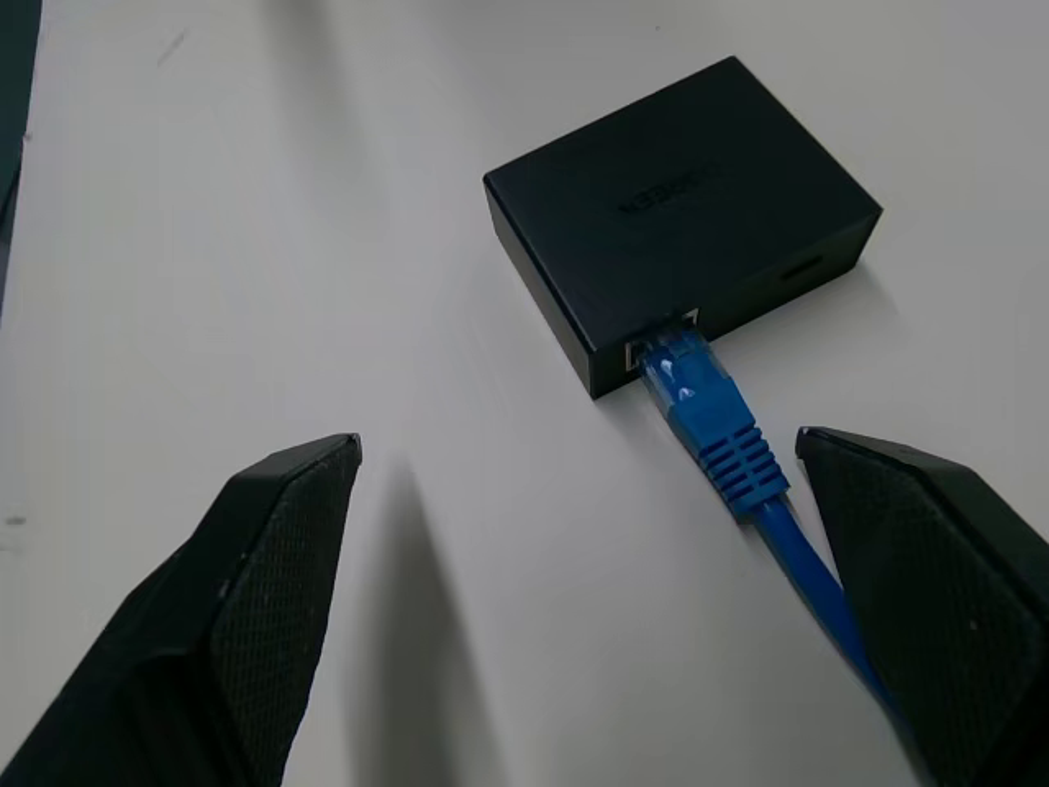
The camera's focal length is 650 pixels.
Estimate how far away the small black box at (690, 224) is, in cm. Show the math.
Actual size ≈ 4.6 cm
Endpoints: (630, 105), (741, 323)
Size in the image = √((741 - 630)² + (323 - 105)²) = 245 px
Depth = focal length × actual size / size in the image = 650 × 4.6 / 245 = 12.2 cm
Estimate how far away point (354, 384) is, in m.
0.13
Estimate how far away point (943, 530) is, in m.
0.07
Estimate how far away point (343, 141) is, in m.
0.16
